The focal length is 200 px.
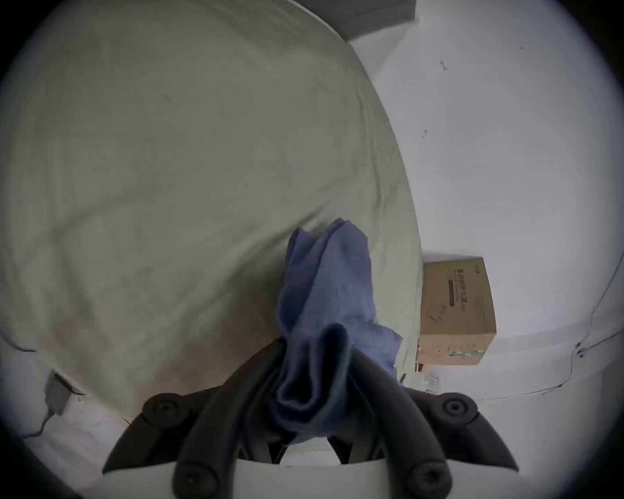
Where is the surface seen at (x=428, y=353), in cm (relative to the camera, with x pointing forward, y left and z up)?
(107.3, -79.7, -71.3)

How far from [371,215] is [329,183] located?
13.3cm

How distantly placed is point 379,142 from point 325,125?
34.3 centimetres

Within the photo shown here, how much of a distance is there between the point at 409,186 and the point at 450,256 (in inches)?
25.75

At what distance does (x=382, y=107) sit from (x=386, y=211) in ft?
2.277

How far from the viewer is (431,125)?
0.759 metres

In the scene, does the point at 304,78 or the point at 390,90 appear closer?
the point at 304,78

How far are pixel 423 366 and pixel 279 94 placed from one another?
1807mm

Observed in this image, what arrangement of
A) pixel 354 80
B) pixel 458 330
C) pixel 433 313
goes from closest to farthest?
pixel 354 80 → pixel 458 330 → pixel 433 313

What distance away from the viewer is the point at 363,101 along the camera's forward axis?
416 millimetres

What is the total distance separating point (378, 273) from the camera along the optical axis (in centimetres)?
31.7

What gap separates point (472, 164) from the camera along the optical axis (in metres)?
0.773

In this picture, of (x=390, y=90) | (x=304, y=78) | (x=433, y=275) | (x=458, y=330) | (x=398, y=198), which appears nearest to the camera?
(x=304, y=78)

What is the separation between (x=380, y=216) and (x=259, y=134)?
0.947 ft

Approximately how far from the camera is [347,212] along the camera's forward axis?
23.7 centimetres

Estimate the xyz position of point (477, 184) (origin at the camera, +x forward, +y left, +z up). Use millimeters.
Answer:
(821, -947, 372)

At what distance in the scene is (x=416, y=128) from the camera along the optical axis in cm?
80.6

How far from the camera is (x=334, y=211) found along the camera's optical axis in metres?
0.211

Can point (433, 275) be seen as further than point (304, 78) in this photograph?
Yes

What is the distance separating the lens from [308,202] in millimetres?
174

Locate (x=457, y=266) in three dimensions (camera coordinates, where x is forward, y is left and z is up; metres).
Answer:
(1.180, -1.062, -0.122)

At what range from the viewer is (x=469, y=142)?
0.710 meters

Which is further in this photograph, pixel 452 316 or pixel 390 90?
pixel 452 316
